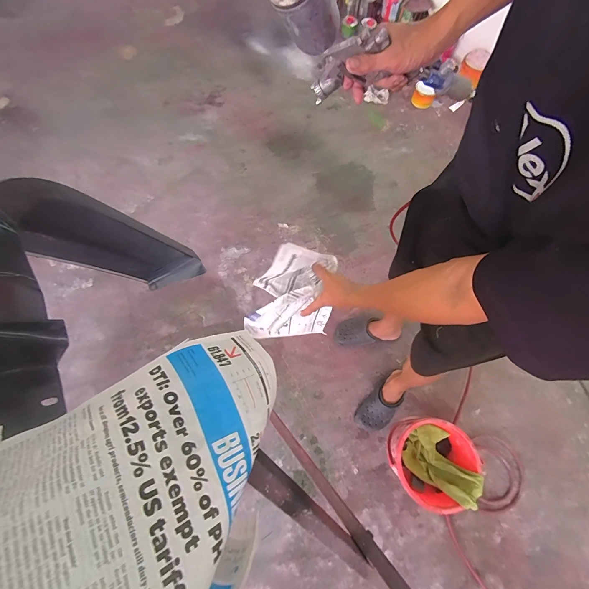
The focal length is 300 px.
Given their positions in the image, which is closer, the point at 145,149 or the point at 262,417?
the point at 262,417

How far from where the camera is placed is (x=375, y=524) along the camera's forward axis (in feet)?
3.401

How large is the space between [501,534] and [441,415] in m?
0.409

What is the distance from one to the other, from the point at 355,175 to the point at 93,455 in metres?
1.612

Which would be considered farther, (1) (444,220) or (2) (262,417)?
(1) (444,220)

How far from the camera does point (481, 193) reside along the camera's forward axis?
344mm

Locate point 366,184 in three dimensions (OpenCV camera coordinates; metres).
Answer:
(0.367, -0.561, 1.528)

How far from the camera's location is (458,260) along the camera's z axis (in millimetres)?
378

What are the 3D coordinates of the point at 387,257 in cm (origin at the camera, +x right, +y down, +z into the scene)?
(43.6, -17.3, 140.0)

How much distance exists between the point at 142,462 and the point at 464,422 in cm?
122.3

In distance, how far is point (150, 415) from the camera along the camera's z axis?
9.89 inches

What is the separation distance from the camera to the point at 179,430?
10.01 inches

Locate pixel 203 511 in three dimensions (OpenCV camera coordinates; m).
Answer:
(-0.070, 0.168, 0.231)

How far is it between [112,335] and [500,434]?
1.619m

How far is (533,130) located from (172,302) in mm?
1316

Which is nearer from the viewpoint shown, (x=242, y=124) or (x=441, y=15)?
(x=441, y=15)

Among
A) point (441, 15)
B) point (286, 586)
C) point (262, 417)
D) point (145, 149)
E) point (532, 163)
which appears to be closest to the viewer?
point (532, 163)

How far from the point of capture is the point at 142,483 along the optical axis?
0.221m

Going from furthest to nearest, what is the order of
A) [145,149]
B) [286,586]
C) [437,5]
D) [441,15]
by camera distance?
[437,5]
[145,149]
[286,586]
[441,15]

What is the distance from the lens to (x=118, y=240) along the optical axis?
2.729ft

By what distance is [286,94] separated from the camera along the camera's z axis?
1787mm

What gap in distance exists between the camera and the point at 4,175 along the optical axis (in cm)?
200.6

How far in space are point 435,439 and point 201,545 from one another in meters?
0.969
